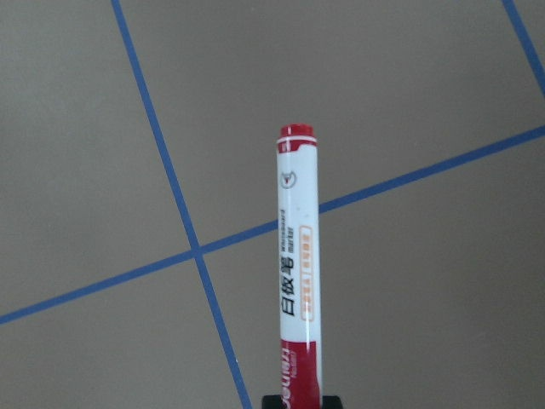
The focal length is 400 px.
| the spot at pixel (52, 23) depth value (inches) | 19.4 |
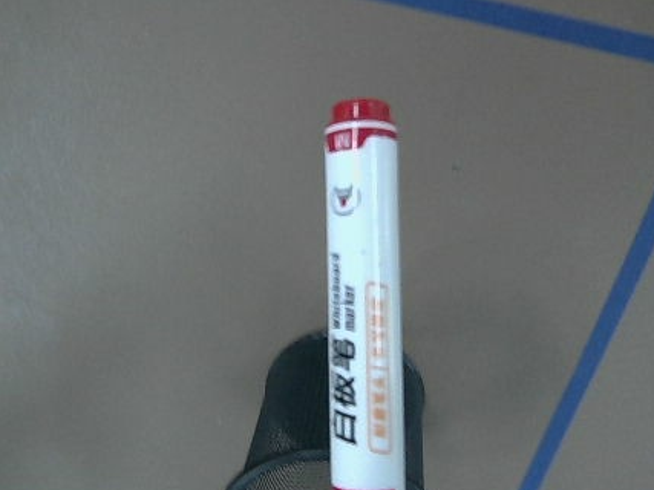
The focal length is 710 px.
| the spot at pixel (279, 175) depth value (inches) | 13.2 |
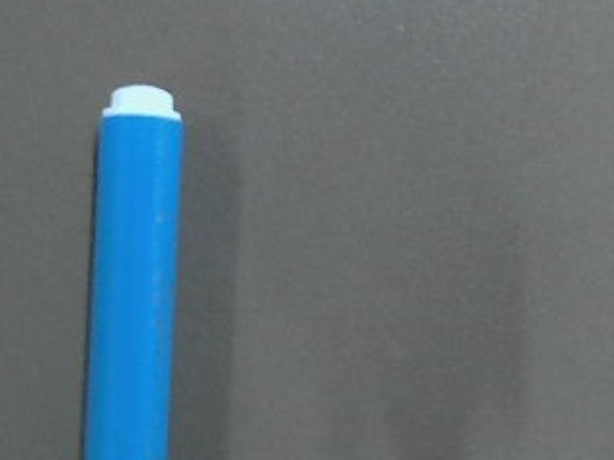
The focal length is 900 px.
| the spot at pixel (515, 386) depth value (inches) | 7.3 |
